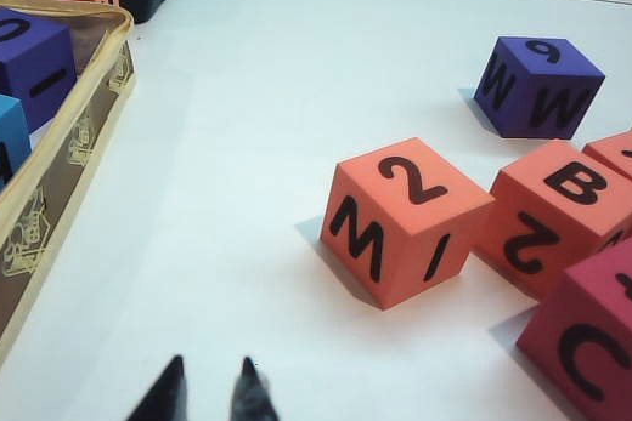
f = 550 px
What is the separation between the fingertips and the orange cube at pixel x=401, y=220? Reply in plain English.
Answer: 14.8 centimetres.
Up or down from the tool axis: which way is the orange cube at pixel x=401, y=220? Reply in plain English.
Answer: You'd move down.
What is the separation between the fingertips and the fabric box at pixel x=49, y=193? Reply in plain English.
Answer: 18.8 centimetres.
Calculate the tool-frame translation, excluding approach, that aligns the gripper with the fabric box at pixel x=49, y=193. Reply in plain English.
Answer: The gripper should go 9.3 centimetres left and 6.0 centimetres down.
